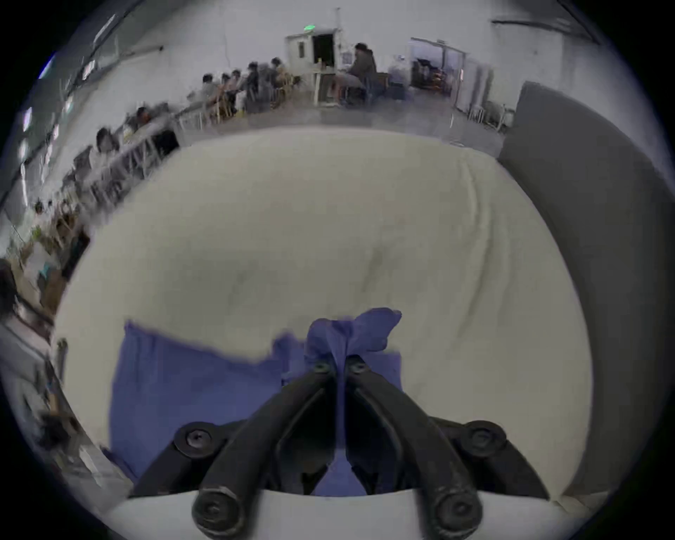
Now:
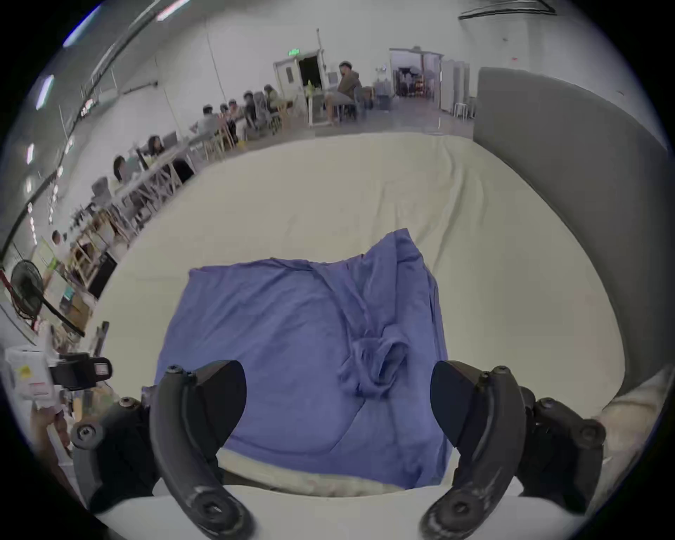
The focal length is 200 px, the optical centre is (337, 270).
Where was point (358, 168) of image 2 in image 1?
[351, 187]
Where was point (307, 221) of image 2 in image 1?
[259, 285]
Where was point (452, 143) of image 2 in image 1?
[475, 162]
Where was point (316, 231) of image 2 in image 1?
[268, 312]
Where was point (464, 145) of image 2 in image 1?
[489, 168]
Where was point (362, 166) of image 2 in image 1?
[358, 184]
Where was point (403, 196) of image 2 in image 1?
[407, 259]
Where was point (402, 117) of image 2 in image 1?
[414, 110]
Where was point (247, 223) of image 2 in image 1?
[189, 265]
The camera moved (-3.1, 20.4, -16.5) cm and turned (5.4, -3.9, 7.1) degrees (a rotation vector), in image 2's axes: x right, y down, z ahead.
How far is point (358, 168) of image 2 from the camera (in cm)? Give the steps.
In image 1: (351, 187)
Lens distortion: too large to triangulate
Depth ≈ 68.3 cm
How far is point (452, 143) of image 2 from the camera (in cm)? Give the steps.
In image 1: (475, 162)
Lens distortion: too large to triangulate
Depth ≈ 83.8 cm
